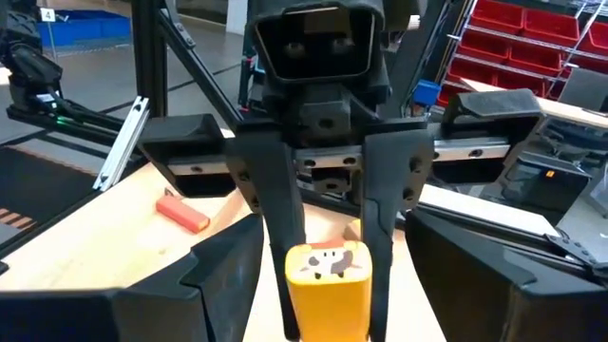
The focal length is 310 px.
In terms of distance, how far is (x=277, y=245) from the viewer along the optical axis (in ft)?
0.399

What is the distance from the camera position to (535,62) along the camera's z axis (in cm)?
340.4

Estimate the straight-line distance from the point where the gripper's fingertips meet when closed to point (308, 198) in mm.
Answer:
386

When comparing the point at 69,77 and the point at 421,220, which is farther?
the point at 69,77

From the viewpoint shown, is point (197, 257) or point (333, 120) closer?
point (197, 257)

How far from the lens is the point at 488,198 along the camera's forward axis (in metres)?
2.268

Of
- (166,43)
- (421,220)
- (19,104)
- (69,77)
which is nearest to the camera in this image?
(421,220)

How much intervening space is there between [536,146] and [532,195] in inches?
64.04

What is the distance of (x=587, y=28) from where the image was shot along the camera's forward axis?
10.759 ft

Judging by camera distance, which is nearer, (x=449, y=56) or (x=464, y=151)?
(x=464, y=151)

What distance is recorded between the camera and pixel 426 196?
0.574 metres

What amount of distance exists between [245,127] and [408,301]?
0.318 m

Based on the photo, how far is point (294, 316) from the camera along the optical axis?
10.8cm

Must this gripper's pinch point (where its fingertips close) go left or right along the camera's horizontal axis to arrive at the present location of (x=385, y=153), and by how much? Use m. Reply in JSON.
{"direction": "right", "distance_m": 0.023}

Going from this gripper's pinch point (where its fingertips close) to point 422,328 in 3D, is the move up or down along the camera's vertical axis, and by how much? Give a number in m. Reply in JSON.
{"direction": "down", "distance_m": 0.153}

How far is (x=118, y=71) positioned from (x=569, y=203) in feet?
13.824

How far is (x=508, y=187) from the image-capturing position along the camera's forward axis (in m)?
2.146

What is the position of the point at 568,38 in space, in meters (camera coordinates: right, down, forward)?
(2.844, -1.447, 3.284)

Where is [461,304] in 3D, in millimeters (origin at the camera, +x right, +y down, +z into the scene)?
(37, 31, 72)

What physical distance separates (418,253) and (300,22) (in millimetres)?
97

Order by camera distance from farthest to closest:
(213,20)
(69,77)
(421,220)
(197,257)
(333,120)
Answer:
(213,20), (69,77), (333,120), (421,220), (197,257)

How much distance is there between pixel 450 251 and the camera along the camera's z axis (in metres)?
0.077

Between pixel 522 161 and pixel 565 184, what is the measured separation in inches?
12.53

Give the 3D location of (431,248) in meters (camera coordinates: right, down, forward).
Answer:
(0.035, 0.021, 0.084)

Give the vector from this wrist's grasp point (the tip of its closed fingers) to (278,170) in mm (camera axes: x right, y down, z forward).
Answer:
(-22, -19, 24)

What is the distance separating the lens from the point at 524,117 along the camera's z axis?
0.431ft

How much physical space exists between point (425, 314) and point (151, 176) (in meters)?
0.429
